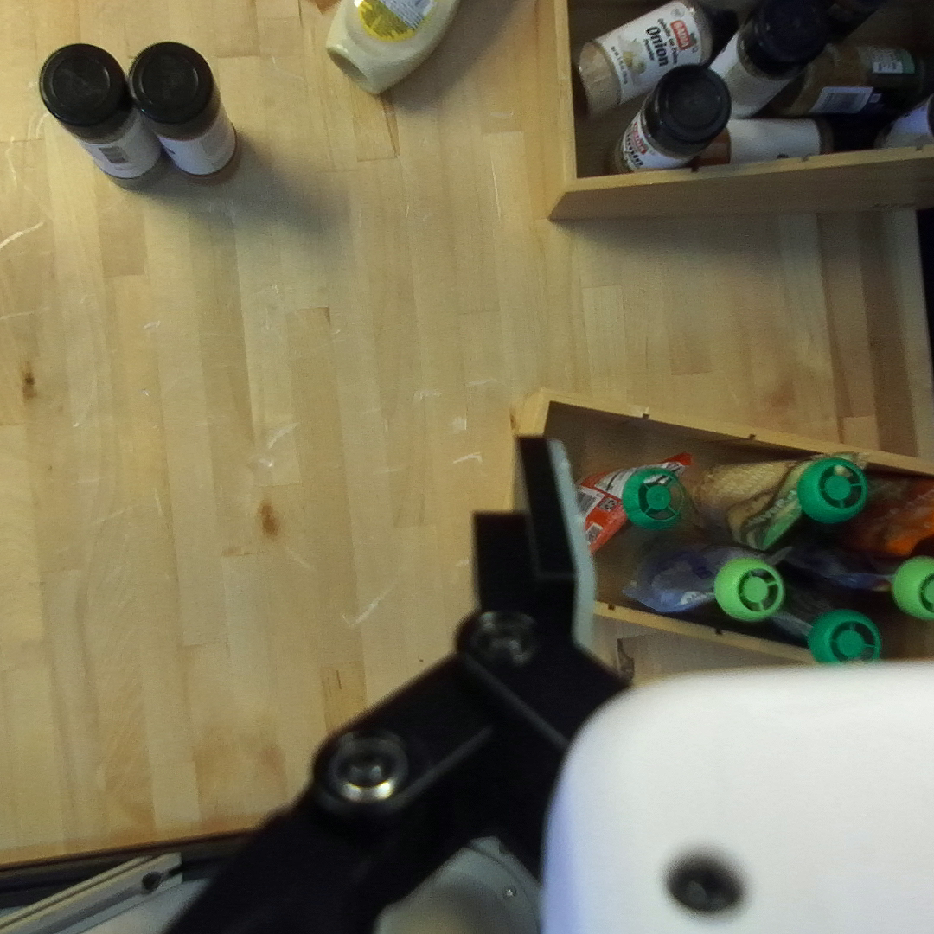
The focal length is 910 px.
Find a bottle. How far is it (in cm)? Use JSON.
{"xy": [169, 76], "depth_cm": 47.9}
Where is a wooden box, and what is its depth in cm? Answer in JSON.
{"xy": [619, 436], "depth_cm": 60.5}
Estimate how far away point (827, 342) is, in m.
0.623
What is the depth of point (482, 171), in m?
0.606
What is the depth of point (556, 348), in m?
0.608
